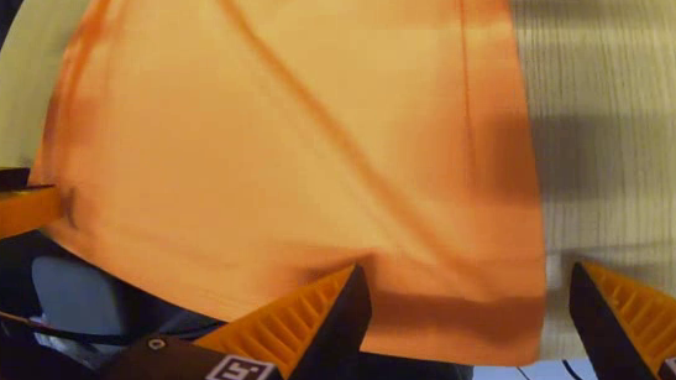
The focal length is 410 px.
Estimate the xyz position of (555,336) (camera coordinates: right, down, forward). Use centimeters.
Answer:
(8.1, 7.3, 13.6)

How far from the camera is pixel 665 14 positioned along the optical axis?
4.73 inches

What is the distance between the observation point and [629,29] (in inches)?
5.02

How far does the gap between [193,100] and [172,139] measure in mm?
26

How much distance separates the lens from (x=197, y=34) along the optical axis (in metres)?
0.21

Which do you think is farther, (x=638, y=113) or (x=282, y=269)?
(x=282, y=269)

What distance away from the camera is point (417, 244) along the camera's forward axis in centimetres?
15.5

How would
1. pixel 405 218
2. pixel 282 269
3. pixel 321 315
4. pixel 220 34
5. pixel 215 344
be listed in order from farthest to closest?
pixel 220 34
pixel 282 269
pixel 405 218
pixel 321 315
pixel 215 344

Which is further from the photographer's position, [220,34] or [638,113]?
[220,34]

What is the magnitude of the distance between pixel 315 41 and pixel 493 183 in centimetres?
11.2

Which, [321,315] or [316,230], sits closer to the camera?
[321,315]

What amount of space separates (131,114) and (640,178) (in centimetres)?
27.4

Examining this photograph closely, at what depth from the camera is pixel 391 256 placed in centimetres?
16.0

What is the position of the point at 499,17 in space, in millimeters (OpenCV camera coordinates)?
(70, -87, 151)

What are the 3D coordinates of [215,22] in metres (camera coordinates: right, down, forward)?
(-0.077, -0.101, 0.204)

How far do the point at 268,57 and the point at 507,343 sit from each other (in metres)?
0.18

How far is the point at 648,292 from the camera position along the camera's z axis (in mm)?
99

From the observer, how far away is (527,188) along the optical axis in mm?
142

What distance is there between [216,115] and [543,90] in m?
0.16

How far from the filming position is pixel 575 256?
0.13 m

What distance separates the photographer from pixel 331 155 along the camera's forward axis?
17.2 cm

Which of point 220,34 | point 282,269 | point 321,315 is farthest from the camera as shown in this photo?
point 220,34

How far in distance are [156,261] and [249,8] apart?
0.546 feet
